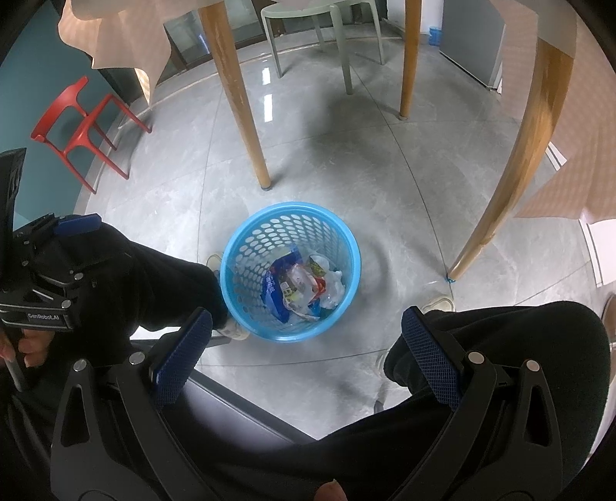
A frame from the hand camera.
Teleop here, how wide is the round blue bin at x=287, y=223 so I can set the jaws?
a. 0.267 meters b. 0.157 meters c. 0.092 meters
a.
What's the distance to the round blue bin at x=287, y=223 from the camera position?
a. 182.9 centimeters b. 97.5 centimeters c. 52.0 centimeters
c.
